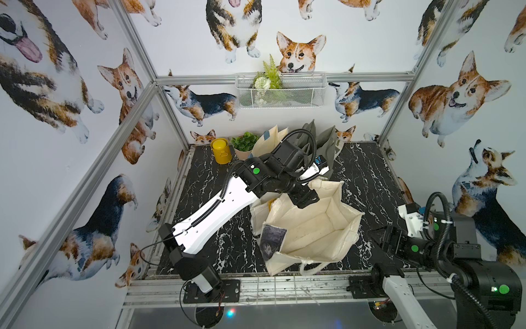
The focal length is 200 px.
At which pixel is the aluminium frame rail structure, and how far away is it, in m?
(254, 292), 0.758 m
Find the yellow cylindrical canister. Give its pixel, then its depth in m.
(222, 153), 1.081 m
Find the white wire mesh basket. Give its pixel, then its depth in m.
(277, 92), 0.868 m
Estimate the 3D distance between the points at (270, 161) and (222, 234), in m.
0.56
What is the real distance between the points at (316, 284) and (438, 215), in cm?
52.1
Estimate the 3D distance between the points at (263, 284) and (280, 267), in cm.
8.5
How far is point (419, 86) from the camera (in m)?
0.95
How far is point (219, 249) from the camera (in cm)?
85.2
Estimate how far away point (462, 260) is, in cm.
37.1
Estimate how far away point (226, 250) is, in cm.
85.1
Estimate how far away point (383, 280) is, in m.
0.65
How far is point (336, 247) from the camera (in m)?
0.65
